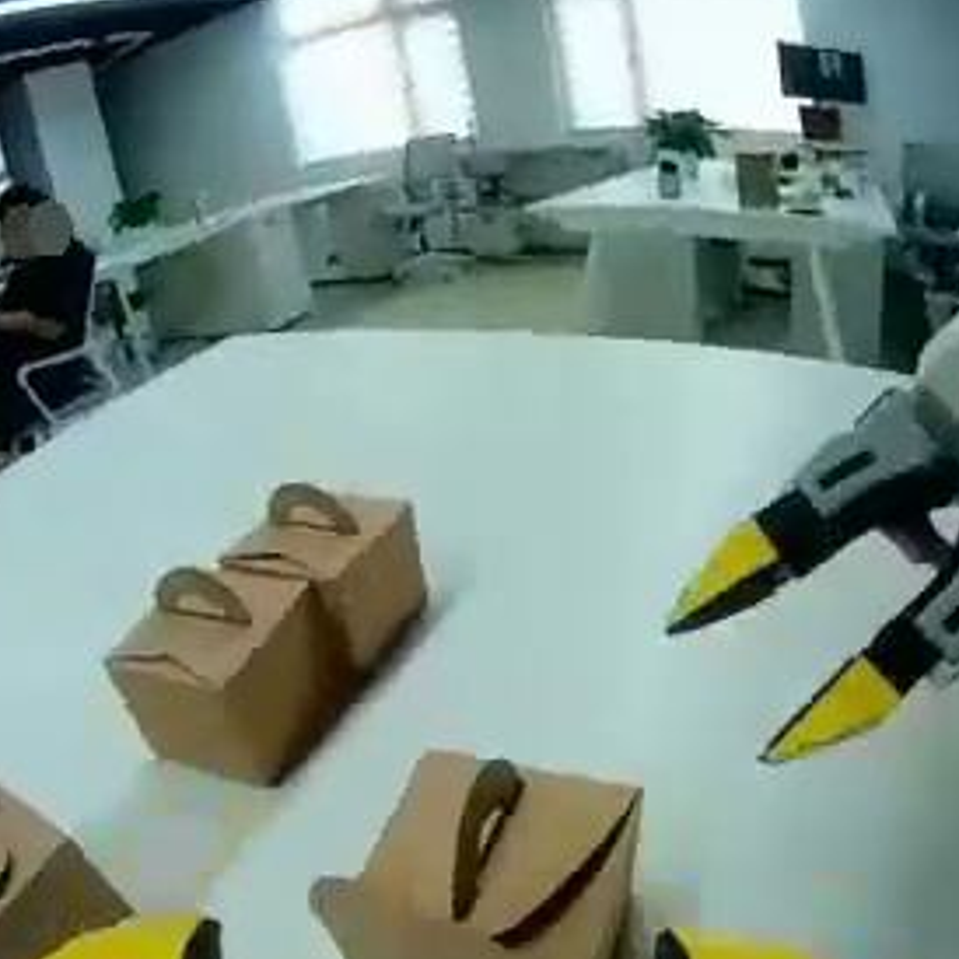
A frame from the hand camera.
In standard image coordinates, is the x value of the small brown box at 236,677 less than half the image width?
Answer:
Yes.
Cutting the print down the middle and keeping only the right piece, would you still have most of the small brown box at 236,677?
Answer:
No.
